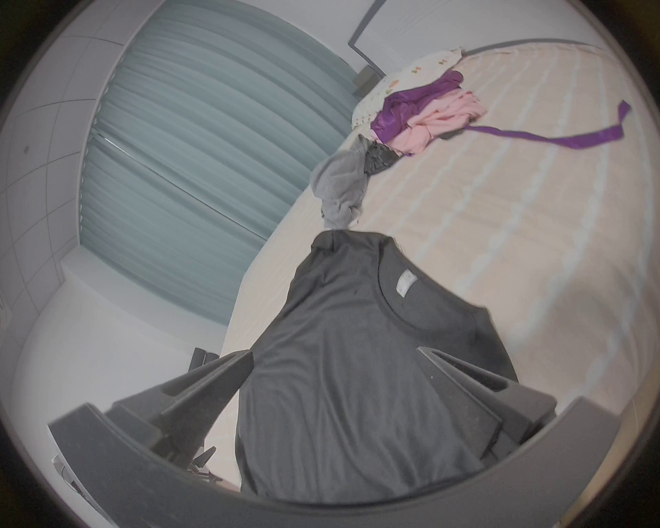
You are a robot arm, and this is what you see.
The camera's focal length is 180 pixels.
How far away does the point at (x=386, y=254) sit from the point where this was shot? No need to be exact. 27 centimeters
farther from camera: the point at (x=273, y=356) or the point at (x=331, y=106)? the point at (x=331, y=106)
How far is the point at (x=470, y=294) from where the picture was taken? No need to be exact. 15 centimeters
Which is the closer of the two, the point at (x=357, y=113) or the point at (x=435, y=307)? the point at (x=435, y=307)
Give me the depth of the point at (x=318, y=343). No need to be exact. 29 centimeters
